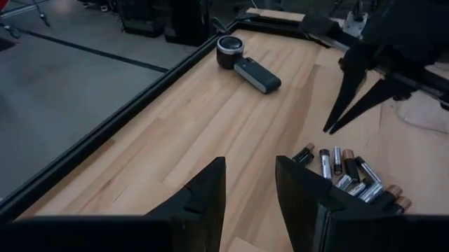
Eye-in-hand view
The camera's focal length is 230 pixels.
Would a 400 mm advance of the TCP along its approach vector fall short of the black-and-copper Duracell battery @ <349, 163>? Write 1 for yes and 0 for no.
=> 0
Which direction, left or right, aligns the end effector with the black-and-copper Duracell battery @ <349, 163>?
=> right
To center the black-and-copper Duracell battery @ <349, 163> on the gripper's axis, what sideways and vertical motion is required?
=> 156 mm to the right, then 93 mm down
